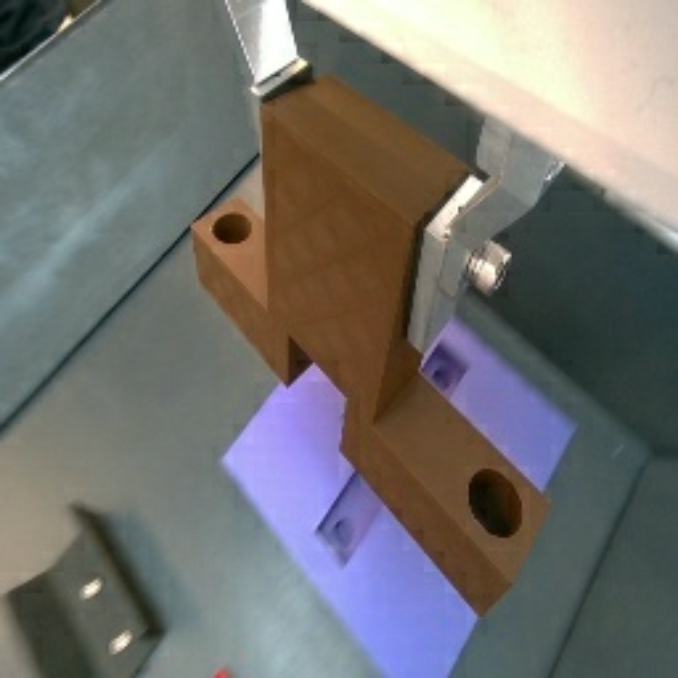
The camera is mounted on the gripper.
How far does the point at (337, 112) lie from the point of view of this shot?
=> 129 mm
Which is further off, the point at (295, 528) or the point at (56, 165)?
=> The point at (56, 165)
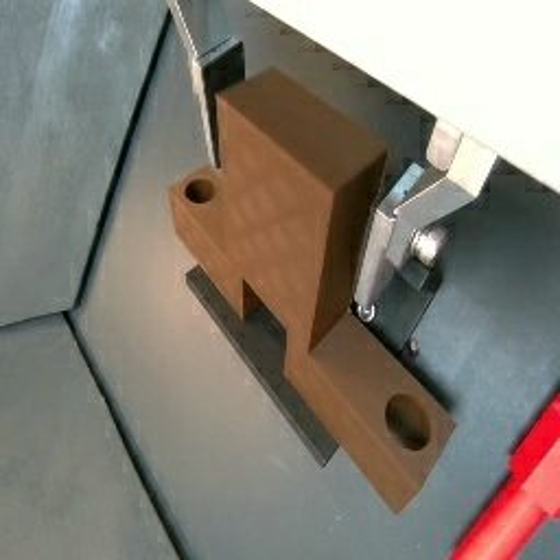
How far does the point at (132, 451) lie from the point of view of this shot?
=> 301 mm
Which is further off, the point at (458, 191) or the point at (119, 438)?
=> The point at (119, 438)
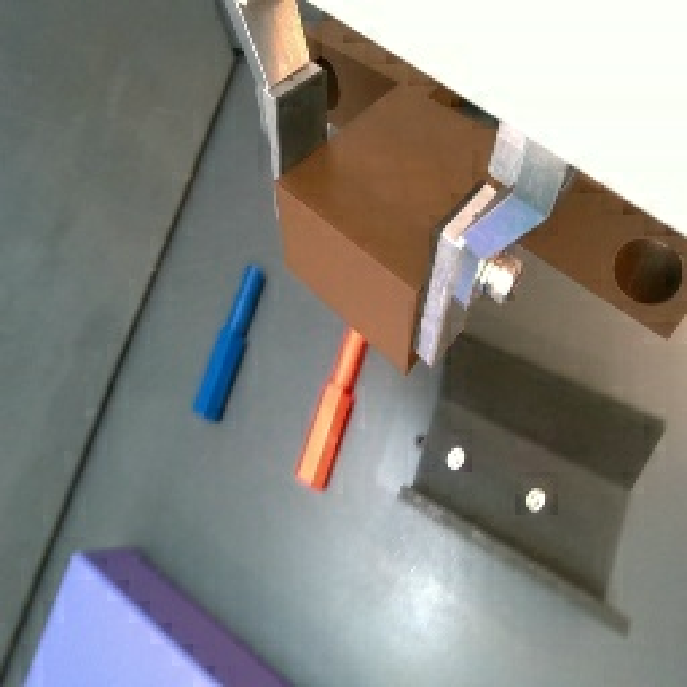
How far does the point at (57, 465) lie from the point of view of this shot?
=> 360 mm
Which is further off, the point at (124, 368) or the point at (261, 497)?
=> The point at (124, 368)
